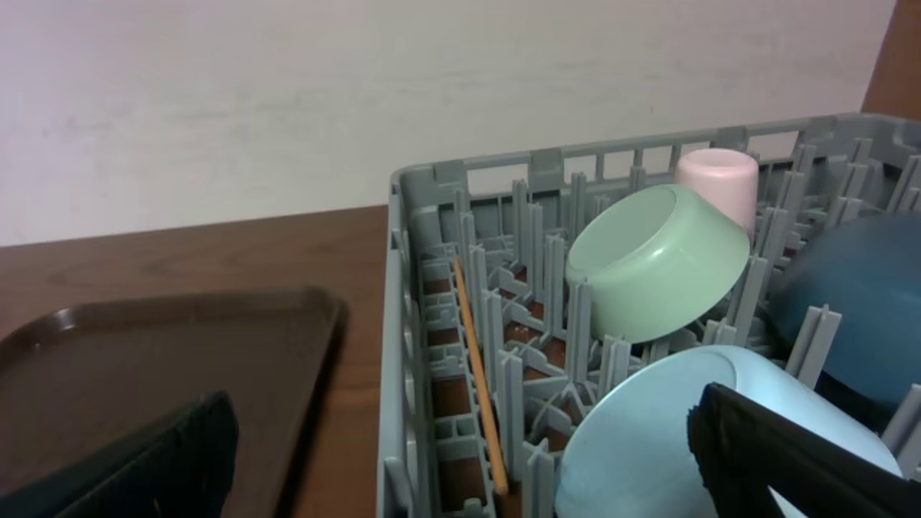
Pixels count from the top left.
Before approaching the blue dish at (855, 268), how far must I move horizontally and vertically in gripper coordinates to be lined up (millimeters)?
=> right: 213 mm, down: 37 mm
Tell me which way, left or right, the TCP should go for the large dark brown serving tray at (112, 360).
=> left
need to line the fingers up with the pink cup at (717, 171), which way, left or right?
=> right
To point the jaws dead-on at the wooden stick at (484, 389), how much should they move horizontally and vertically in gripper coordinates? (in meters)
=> right: 0.017 m, down: 0.132 m
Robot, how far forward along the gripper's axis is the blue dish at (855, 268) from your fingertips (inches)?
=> 6.0 in
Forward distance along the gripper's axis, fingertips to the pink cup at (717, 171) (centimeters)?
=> 27.6 cm
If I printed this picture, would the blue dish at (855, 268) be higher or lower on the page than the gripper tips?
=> higher
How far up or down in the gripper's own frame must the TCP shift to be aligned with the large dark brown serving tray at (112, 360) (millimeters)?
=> down: 181 mm
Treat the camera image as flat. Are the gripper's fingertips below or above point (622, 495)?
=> above
